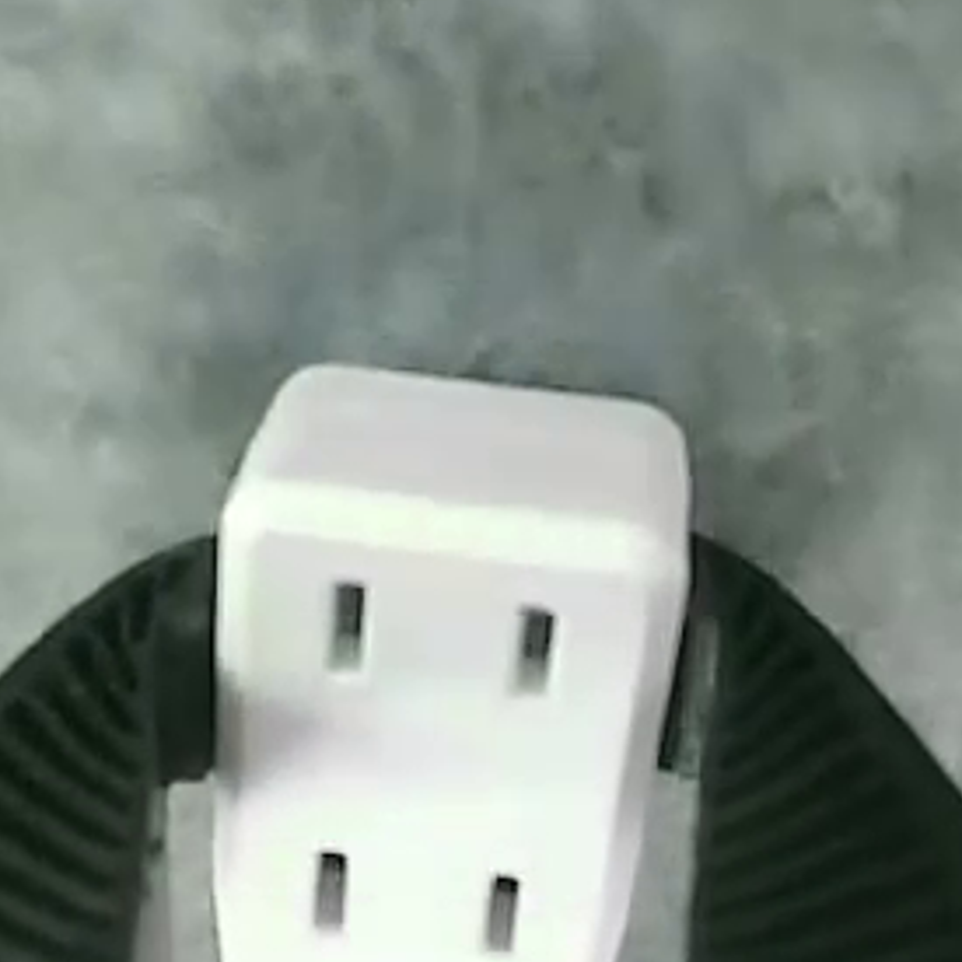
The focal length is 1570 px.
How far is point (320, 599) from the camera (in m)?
0.105
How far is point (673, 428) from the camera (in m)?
0.116
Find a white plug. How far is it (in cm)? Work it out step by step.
Location: (456, 561)
Edges: (217, 700), (654, 753)
Apparent size = √((654 - 217)² + (753 - 700)²) = 440 px
True size ≈ 3.1 cm
Distance = focal length · true size / apparent size = 1570 · 3.1 / 440 = 11.1 cm
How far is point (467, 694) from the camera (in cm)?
10.7
